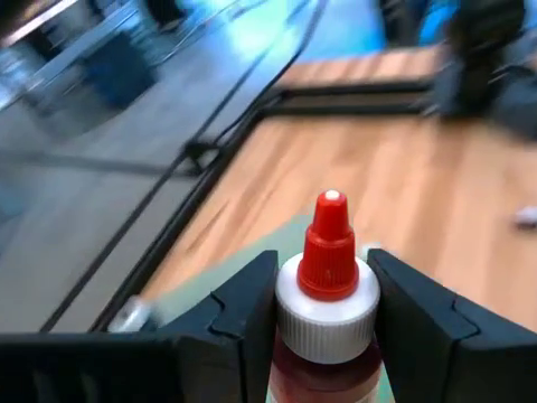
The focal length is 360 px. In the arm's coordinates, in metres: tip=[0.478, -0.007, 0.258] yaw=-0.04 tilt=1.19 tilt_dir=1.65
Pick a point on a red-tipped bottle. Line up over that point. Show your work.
Red-tipped bottle: pixel (327, 269)
Spot straight below the gripper: below the image
Offset right in the image ≈ 0.005 m
Offset up in the image ≈ -0.016 m (as if seen from straight overhead; perspective puts the point's pixel above the landing spot)
Image right, in the arm's axes = (cos(yaw), sin(yaw)) = (cos(-0.04), sin(-0.04)) = (0.999, -0.040)
Image up, in the arm's axes = (-sin(yaw), cos(yaw)) = (0.040, 0.999)
Move = offset right × image right + offset up × image up = 0.005 × (0.999, -0.040) + (-0.016) × (0.040, 0.999) = (0.004, -0.016) m
Target = tip + move = (0.478, -0.007) + (0.004, -0.016) = (0.482, -0.023) m
Distance to move = √(0.004² + (-0.016)²) = 0.016 m
Lined up to begin with (within 0.02 m)? 0.016 < 0.02, so yes
